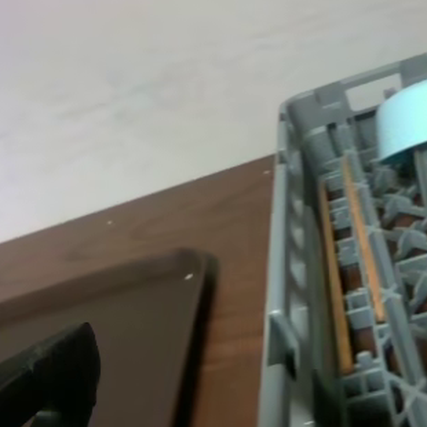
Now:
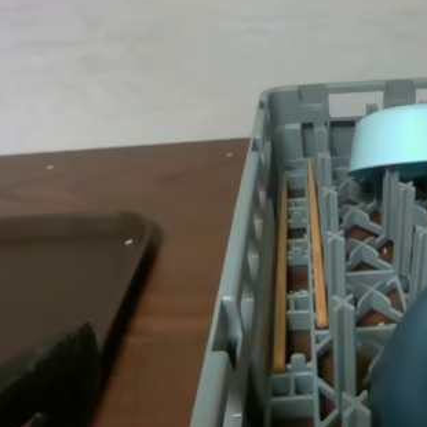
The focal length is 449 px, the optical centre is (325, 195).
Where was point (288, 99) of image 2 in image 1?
[307, 105]
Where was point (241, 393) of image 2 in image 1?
[308, 400]
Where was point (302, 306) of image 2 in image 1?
[360, 304]
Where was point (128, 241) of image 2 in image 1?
[188, 276]
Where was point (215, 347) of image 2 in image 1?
[271, 362]
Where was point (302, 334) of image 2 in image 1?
[365, 331]
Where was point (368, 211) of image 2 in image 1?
[410, 196]
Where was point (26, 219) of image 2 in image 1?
[96, 275]
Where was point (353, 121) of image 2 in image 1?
[374, 111]
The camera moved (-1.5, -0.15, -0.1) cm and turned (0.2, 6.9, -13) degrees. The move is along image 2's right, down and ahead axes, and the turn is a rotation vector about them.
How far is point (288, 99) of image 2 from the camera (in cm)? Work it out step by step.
Match in image 1: (307, 105)
Lens distortion: small
Without the rotation = (307, 105) rotated by (-0.2, -6.9, 13) degrees = (274, 98)
Shift in x = 274 - 288 = -14 px
Pixels from centre = 274 - 325 = -51 px
Depth = (focal length × move right - pixels from centre × move ahead) / shift = (449 × (-1.5) - (-51) × (-0.1)) / (-14) = (-673.5 - 5.1) / (-14) = -678.6 / (-14) = 48.5 cm
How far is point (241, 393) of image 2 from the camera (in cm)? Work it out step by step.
Match in image 1: (308, 400)
Lens distortion: small
Without the rotation = (308, 400) rotated by (-0.2, -6.9, 13) degrees = (207, 390)
Shift in x = 207 - 241 = -34 px
Pixels from centre = 207 - 325 = -118 px
Depth = (focal length × move right - pixels from centre × move ahead) / shift = (449 × (-1.5) - (-118) × (-0.1)) / (-34) = (-673.5 - 11.8) / (-34) = -685.3 / (-34) = 20.2 cm
